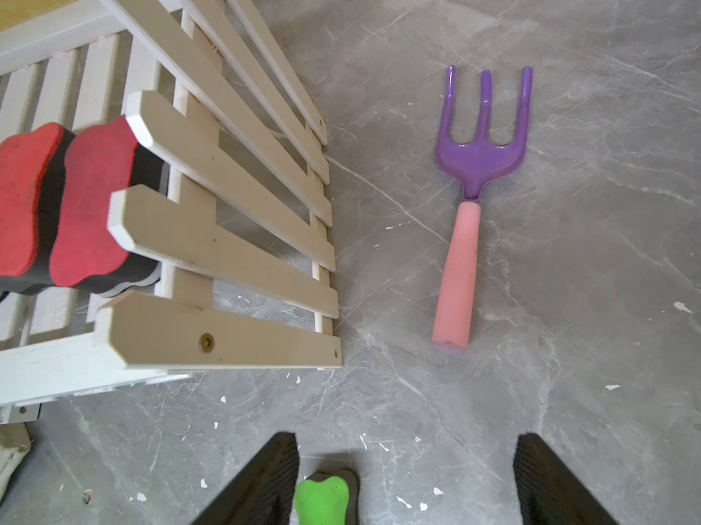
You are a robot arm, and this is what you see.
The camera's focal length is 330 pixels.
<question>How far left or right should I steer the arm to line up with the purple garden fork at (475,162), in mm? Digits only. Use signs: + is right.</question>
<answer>59</answer>
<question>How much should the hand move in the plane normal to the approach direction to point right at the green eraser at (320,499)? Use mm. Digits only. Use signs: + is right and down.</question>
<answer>[-52, 130]</answer>
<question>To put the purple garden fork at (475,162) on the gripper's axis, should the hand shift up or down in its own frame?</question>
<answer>up</answer>
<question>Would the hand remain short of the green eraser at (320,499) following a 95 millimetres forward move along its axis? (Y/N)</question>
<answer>N</answer>
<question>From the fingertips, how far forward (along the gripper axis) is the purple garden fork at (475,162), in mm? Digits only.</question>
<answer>206</answer>
